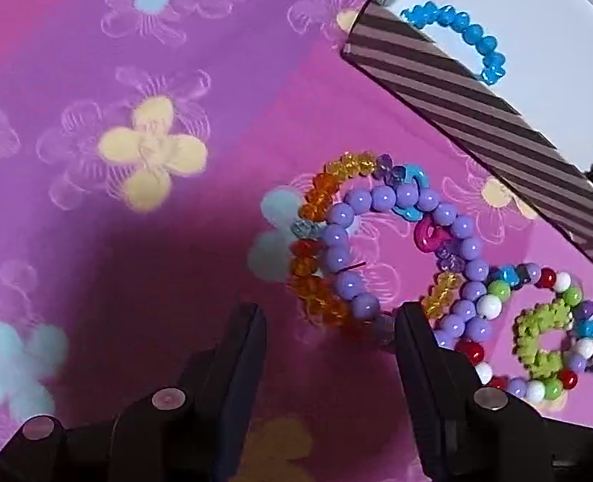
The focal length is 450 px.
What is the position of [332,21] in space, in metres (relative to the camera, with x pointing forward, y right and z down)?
(0.184, 0.015, -0.100)

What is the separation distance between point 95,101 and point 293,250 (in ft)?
0.304

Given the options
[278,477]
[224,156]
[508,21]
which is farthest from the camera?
[508,21]

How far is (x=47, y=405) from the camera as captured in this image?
12.1 cm

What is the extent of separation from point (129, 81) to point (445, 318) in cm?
14.9

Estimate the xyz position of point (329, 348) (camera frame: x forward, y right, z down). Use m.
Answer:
(0.150, 0.011, 0.037)

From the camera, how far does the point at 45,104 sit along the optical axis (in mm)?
143

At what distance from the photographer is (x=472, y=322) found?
153 mm

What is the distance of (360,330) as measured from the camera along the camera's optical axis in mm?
154

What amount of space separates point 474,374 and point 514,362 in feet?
0.319

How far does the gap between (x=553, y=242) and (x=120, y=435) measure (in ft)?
0.647

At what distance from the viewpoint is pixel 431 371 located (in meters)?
0.089

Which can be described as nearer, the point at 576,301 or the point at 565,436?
the point at 565,436

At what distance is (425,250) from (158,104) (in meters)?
0.116

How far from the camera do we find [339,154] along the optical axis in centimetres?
16.9

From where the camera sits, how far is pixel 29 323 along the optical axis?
0.126 metres

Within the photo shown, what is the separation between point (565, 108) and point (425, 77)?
116 millimetres

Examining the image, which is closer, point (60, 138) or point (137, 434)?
point (137, 434)

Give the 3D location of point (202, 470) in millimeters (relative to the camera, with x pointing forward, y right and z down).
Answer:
(68, -17, 40)

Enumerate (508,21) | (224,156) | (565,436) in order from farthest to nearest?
(508,21), (224,156), (565,436)

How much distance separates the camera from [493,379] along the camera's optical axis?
0.511 feet

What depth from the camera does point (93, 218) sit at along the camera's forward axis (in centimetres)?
13.9

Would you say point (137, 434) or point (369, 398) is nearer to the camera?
point (137, 434)
